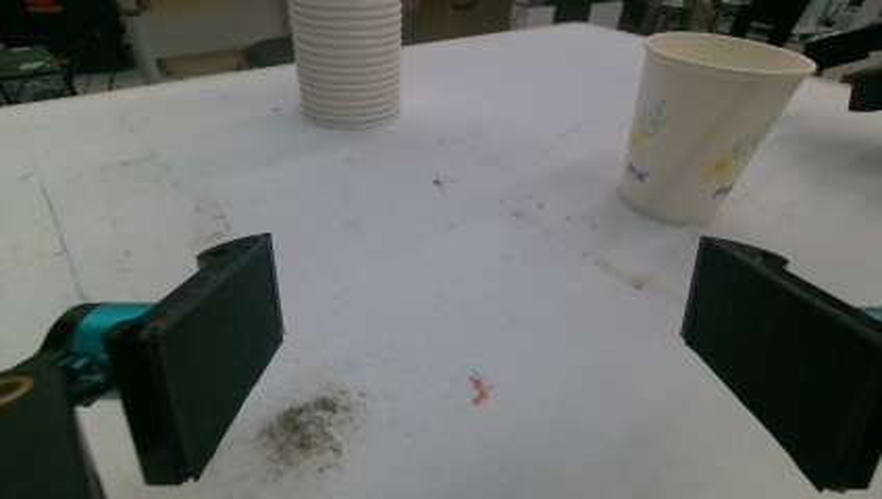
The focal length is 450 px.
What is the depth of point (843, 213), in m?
0.26
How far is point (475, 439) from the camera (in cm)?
13.6
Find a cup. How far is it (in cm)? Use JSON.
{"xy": [720, 80], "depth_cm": 19.0}
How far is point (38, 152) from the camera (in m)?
0.26
